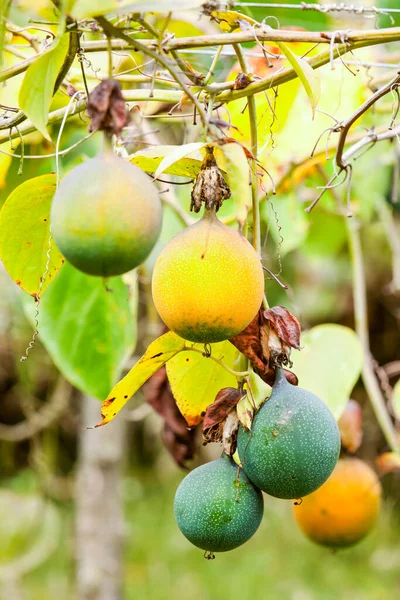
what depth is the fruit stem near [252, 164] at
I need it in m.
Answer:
0.602 m
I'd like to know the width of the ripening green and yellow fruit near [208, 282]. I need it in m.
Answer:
0.055 m
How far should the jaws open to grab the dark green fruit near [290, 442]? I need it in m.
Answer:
0.055 m
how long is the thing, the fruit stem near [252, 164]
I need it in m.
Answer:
0.151 m
